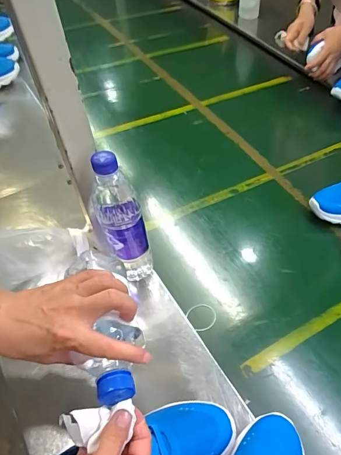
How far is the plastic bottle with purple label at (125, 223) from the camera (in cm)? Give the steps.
Opposite edges: (96, 151), (138, 281)
Physical size: about 20.7 cm
Apparent size = sqrt((138 - 96)^2 + (281 - 151)^2) = 137 px
Focal length: about 350 px
Depth = focal length * physical size / apparent size = 350 * 20.7 / 137 = 52.9 cm
